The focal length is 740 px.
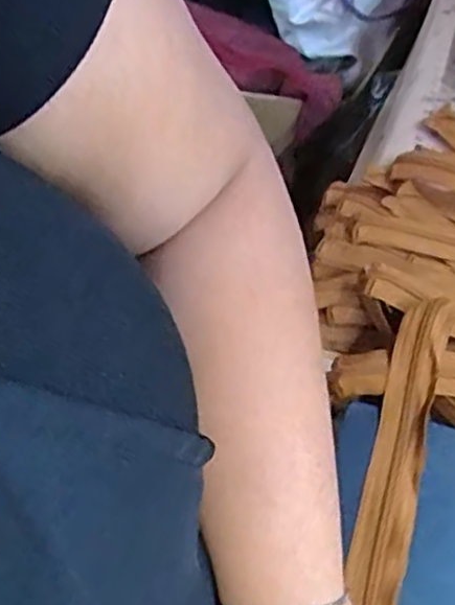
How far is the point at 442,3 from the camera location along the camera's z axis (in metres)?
0.675

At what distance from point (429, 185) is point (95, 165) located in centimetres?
32.9

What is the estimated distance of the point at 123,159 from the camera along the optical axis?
10.56 inches

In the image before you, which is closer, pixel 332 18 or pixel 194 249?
pixel 194 249

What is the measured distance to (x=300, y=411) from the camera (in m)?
0.328

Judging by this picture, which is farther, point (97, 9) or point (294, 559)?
point (294, 559)

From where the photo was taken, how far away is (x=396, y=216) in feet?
1.687

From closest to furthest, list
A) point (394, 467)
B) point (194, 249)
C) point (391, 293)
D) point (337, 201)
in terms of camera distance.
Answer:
point (194, 249), point (394, 467), point (391, 293), point (337, 201)

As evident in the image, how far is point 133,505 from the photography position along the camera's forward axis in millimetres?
210

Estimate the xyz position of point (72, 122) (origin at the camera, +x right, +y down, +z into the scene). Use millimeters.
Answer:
(-51, -58, 245)

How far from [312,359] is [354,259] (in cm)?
17.5

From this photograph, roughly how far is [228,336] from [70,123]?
0.372ft

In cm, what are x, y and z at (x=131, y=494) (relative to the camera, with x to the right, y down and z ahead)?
(-2.7, 5.5, 20.9)

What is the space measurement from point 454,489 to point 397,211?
0.203 metres

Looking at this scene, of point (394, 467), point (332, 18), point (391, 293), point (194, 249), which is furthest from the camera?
point (332, 18)

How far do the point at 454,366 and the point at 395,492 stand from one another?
0.289ft

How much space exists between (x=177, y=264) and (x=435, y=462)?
0.660 ft

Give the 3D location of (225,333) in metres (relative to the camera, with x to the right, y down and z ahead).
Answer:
(-0.001, 0.014, 0.314)

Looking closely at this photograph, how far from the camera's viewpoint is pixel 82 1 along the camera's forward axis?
229mm

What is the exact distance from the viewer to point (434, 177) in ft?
1.728

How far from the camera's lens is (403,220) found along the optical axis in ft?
1.683

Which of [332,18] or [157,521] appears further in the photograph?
[332,18]

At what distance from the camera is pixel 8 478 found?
182 mm
